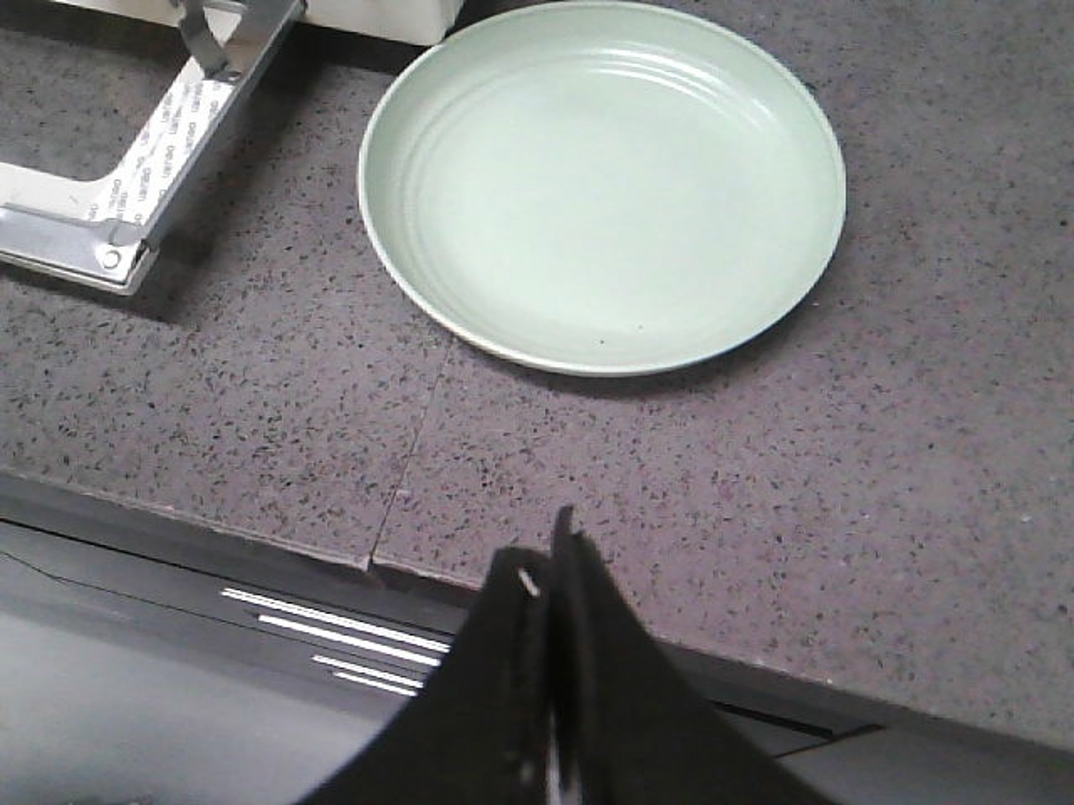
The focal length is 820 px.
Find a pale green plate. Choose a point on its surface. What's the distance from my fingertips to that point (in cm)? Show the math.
Where the fingertips would meet: at (553, 609), depth ≈ 11.7 cm
Pale green plate: at (601, 185), depth ≈ 36.7 cm
Ahead = object depth - fingertip depth = 36.7 - 11.7 = 25.0 cm
Right of the fingertips ≈ 2.8 cm
Down from the fingertips ≈ -12.0 cm
Distance = sqrt(ahead^2 + right^2 + down^2) = sqrt(25.0^2 + 2.8^2 + (-12.0)^2) = 27.9 cm
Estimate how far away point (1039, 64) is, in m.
0.407
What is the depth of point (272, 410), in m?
0.319
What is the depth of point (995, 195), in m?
0.368
